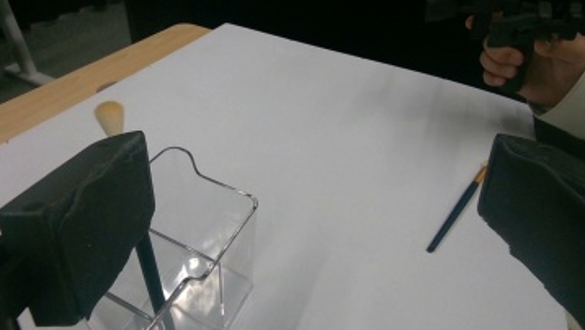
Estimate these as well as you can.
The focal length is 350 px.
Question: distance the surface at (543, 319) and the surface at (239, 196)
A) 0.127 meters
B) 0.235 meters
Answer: B) 0.235 meters

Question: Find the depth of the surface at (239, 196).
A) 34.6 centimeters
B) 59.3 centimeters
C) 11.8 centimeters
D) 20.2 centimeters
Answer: D) 20.2 centimeters

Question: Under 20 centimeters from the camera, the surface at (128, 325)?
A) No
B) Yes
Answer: B) Yes

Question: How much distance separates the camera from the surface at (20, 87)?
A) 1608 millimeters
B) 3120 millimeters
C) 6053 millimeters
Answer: A) 1608 millimeters

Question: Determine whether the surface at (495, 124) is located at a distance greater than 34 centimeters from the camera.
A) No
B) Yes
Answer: B) Yes

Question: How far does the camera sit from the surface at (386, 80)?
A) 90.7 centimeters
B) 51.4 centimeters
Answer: B) 51.4 centimeters

